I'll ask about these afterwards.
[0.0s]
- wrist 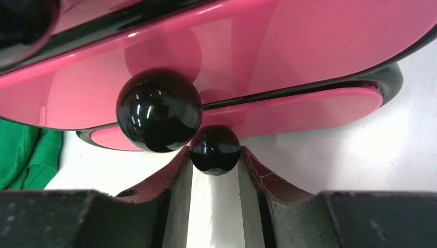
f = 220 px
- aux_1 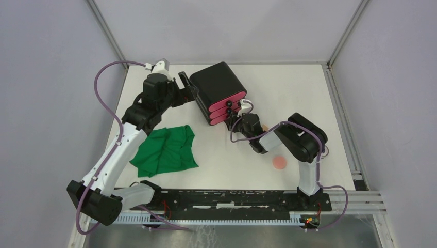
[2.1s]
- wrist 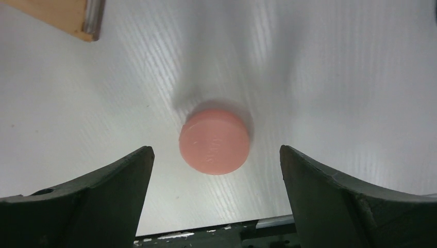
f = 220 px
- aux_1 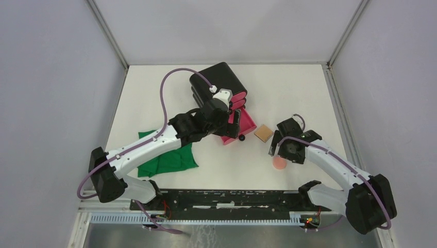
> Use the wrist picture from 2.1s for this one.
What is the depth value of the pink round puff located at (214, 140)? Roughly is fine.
Approx. 17 cm
